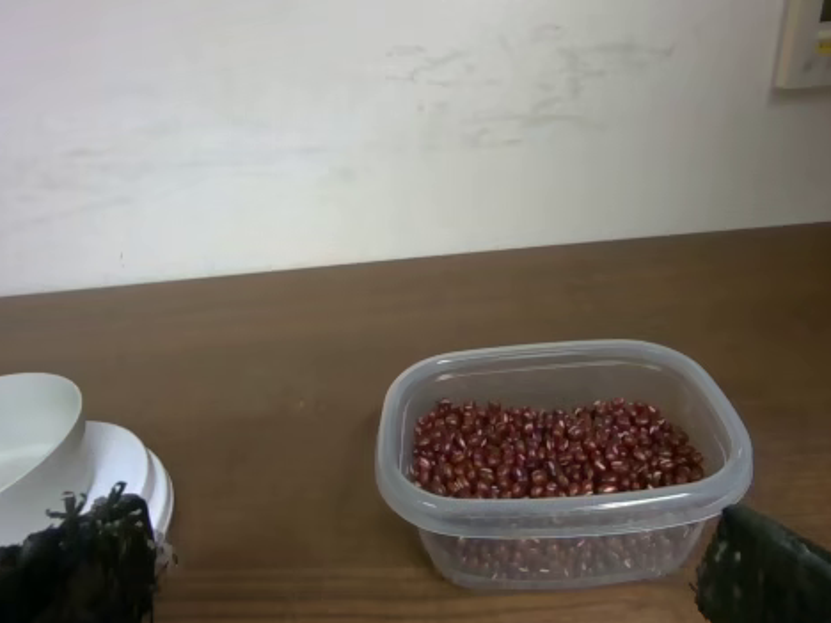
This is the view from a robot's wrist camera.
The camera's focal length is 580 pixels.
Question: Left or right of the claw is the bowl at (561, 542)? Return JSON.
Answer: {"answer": "right"}

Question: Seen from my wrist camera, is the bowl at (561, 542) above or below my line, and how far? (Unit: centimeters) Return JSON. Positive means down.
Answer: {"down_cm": 11.1}

